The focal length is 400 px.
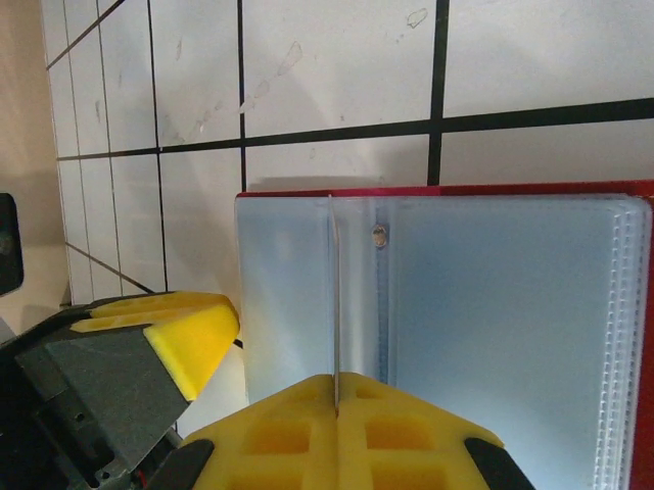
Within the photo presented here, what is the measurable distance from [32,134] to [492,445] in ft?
2.110

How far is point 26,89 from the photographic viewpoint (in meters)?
0.511

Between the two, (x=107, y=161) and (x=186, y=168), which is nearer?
(x=186, y=168)

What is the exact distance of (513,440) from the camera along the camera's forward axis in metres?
0.096

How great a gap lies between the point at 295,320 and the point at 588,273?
0.310ft

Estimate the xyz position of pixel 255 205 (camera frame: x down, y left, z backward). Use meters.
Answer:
(-0.017, 0.027, -0.155)

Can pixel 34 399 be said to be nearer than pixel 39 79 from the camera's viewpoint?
Yes

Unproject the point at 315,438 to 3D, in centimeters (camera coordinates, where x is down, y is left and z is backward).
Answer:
(3.0, 0.2, -6.4)

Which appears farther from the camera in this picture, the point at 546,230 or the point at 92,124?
the point at 92,124

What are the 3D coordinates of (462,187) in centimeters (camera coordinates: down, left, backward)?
(-1.7, -3.6, -10.8)

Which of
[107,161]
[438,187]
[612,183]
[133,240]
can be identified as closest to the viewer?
[612,183]

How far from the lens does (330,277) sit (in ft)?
0.430

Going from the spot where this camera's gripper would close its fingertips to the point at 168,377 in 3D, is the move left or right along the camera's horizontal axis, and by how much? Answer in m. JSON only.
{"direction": "left", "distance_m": 0.063}

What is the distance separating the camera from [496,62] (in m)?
0.098

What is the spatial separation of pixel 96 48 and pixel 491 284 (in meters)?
0.358

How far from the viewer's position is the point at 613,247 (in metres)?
0.077

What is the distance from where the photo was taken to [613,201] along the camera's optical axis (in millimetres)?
78

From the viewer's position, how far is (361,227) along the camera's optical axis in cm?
12.4

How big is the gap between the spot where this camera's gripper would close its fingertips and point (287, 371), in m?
0.065

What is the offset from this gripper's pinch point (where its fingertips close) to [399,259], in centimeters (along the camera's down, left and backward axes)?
(-3.1, -1.8, -2.2)

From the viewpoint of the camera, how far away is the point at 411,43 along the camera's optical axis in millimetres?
114

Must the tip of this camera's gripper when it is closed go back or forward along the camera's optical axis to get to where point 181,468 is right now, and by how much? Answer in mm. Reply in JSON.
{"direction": "back", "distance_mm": 36}

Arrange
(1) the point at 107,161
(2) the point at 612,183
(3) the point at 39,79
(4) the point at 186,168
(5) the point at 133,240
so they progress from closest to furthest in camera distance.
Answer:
1. (2) the point at 612,183
2. (4) the point at 186,168
3. (5) the point at 133,240
4. (1) the point at 107,161
5. (3) the point at 39,79

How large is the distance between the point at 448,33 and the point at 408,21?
0.047 ft

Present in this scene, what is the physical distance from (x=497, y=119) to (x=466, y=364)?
6.2cm

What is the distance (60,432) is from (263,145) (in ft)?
0.453

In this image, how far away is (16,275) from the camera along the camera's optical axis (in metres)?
0.169
